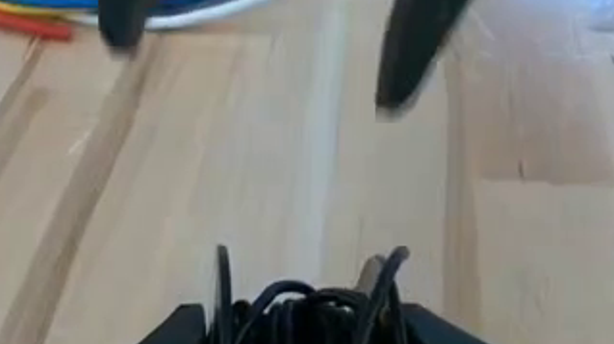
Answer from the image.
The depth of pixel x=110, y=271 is 18.0 centimetres.
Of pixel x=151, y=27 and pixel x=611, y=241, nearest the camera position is pixel x=611, y=241.
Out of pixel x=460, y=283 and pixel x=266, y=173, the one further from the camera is pixel x=266, y=173.
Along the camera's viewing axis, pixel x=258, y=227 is 19.3 centimetres out.
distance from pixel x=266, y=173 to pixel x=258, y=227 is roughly 2.3 centimetres
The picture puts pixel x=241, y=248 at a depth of 18.7 centimetres.
